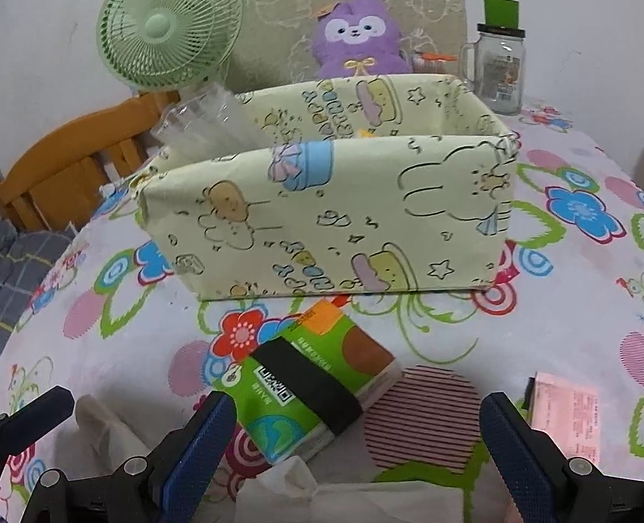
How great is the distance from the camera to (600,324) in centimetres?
14.9

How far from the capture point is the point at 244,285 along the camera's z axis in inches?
7.92

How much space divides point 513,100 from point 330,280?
423mm

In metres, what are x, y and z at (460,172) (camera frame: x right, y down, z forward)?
(0.058, -0.039, 0.132)

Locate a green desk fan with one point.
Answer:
[168, 21]

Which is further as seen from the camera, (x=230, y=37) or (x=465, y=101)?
(x=230, y=37)

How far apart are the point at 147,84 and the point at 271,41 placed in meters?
0.252

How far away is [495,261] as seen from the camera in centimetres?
16.3

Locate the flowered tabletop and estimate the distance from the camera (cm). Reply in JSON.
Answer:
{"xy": [604, 324], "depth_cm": 14.8}

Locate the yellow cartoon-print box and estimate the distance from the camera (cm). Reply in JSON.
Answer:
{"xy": [337, 215], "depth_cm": 15.5}

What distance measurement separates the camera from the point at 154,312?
0.745 feet

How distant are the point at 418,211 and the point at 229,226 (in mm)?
94

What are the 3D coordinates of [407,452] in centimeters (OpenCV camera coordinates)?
(3.7, 8.4, 12.8)

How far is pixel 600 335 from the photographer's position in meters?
0.144

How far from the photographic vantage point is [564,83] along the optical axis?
0.454 meters

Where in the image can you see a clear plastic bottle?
(206, 122)

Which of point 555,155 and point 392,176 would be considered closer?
point 392,176

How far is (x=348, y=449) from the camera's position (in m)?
0.135

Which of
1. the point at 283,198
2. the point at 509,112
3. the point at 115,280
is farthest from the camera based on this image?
the point at 509,112

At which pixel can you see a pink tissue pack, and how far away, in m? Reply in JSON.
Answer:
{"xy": [566, 422], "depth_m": 0.110}

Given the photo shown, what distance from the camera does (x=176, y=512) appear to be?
0.190ft

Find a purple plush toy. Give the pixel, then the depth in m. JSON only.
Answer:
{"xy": [356, 35], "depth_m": 0.419}

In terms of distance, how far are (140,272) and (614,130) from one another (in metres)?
0.849
